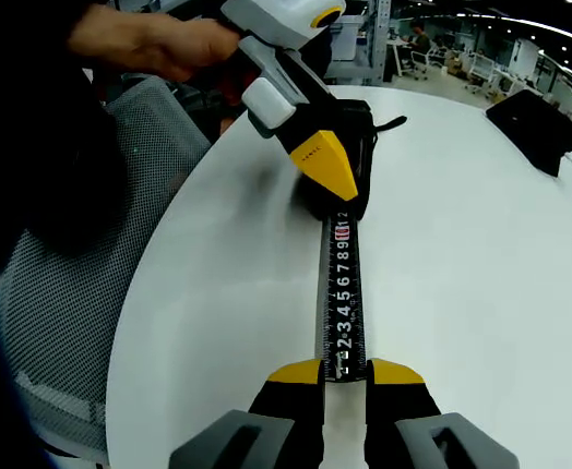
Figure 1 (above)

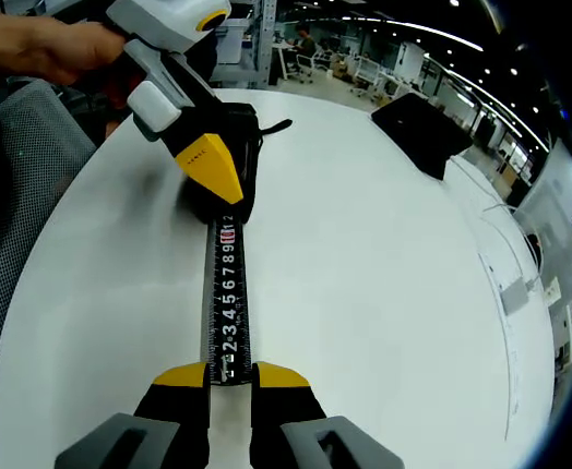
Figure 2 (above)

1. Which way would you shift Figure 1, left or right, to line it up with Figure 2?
Left
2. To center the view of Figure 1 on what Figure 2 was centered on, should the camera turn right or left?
Right
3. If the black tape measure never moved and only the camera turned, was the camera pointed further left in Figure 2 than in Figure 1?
No
